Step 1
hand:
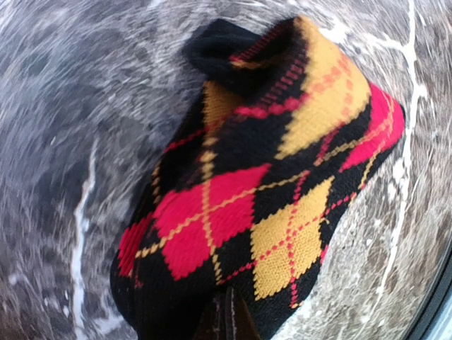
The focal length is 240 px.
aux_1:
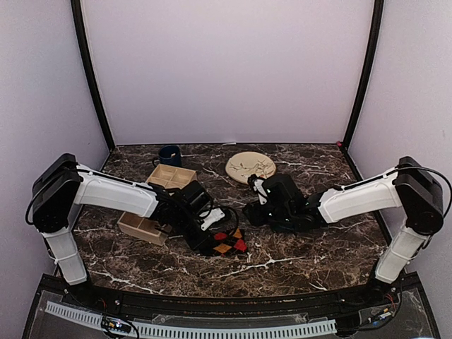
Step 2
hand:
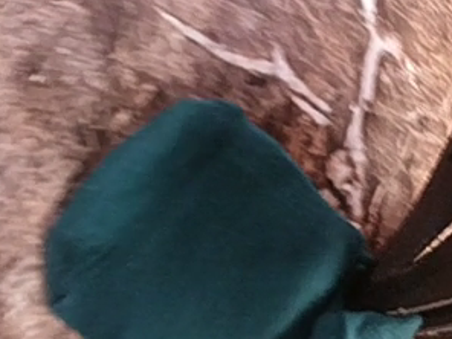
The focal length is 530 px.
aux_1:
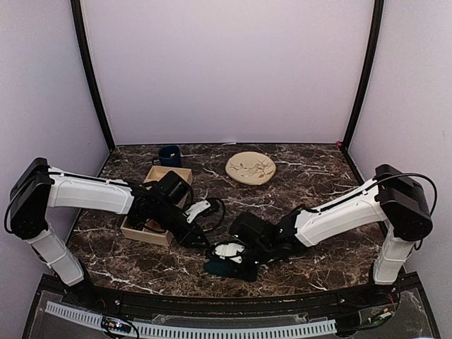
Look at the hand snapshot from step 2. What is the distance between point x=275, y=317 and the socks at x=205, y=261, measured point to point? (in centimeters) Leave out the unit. 2.8
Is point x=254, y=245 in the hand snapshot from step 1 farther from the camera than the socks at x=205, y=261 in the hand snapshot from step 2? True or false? False.
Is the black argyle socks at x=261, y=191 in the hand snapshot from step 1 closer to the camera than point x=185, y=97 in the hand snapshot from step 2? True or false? True.
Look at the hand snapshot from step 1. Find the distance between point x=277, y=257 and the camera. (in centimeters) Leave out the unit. 9.0
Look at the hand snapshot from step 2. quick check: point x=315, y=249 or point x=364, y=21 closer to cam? point x=315, y=249
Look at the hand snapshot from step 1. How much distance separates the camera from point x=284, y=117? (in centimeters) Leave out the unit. 7.7
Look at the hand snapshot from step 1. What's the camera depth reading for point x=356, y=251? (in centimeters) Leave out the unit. 11.2
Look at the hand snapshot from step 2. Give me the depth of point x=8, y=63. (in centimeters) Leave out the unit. 13.8
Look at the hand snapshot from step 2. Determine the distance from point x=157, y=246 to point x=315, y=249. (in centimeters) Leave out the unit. 5.1
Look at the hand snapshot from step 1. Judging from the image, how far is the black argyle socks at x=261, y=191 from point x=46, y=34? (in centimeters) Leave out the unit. 12.6
